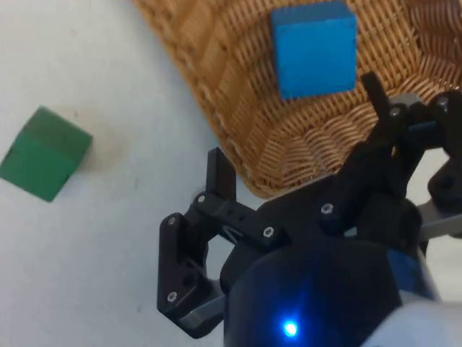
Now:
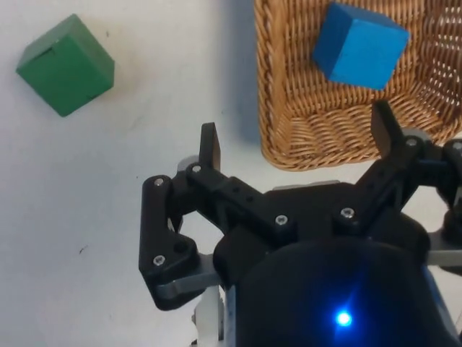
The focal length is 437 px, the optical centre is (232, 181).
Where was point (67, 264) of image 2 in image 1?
[134, 324]
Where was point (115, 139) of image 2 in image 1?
[125, 204]
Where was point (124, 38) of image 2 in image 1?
[92, 113]
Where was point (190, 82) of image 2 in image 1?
[170, 133]
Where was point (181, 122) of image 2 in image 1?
[178, 173]
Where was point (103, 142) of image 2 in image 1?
[116, 209]
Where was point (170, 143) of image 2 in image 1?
[176, 195]
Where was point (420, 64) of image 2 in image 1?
[420, 36]
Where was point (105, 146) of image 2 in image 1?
[119, 212]
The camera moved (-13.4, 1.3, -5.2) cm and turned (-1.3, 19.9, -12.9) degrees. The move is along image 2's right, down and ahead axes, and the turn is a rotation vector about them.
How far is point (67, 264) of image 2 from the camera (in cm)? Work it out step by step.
Same point in image 1: (134, 324)
Lens distortion: small
With the camera's turn undone = (134, 324) rotated by (1.3, -19.9, 12.9) degrees = (-80, 288)
Shift in x = -80 - 67 = -147 px
Pixels from centre = -80 - 232 = -312 px
Depth = (focal length * move right - pixels from centre * move ahead) / shift = (437 * (-13.4) - (-312) * (-5.2)) / (-147) = (-5855.8 - 1622.4) / (-147) = -7478.2 / (-147) = 50.9 cm
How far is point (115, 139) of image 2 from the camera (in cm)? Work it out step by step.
Same point in image 1: (125, 204)
Lens distortion: small
With the camera's turn undone = (125, 204) rotated by (1.3, -19.9, 12.9) degrees = (-59, 149)
Shift in x = -59 - 115 = -174 px
Pixels from centre = -59 - 232 = -291 px
Depth = (focal length * move right - pixels from centre * move ahead) / shift = (437 * (-13.4) - (-291) * (-5.2)) / (-174) = (-5855.8 - 1513.2) / (-174) = -7369 / (-174) = 42.4 cm
